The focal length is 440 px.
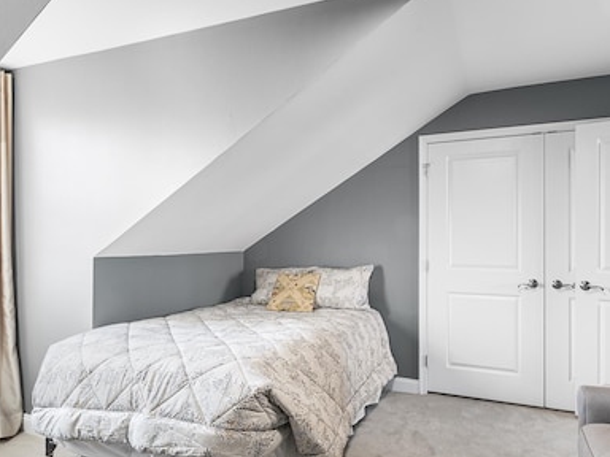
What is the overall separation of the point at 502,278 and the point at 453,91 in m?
1.40

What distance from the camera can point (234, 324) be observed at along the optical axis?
2.72 meters

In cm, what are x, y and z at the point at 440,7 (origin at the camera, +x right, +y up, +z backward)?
(65, 106, -207)

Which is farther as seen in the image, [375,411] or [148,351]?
[375,411]

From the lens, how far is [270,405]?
176 centimetres

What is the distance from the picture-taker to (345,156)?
321cm

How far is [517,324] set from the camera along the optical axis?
3096 mm

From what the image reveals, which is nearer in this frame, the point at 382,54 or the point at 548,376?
the point at 382,54

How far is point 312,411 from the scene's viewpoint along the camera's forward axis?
188 centimetres

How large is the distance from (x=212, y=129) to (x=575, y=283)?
2.45m

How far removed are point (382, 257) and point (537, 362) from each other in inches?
53.3

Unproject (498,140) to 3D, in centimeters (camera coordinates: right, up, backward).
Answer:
(143, 65, -315)

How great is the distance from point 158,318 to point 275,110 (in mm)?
1619

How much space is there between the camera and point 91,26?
7.58ft

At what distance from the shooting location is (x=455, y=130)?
3311mm

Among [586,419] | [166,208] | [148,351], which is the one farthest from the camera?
[166,208]

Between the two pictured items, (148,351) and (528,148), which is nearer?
(148,351)

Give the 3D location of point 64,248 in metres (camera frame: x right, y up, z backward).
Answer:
(-1.42, -0.12, -2.78)

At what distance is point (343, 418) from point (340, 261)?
1.61m

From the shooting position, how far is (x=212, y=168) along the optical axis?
245 cm

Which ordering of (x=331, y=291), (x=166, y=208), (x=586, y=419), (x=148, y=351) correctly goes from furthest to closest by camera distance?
1. (x=331, y=291)
2. (x=166, y=208)
3. (x=148, y=351)
4. (x=586, y=419)

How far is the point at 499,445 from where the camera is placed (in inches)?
98.1

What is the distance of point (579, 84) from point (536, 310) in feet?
5.28
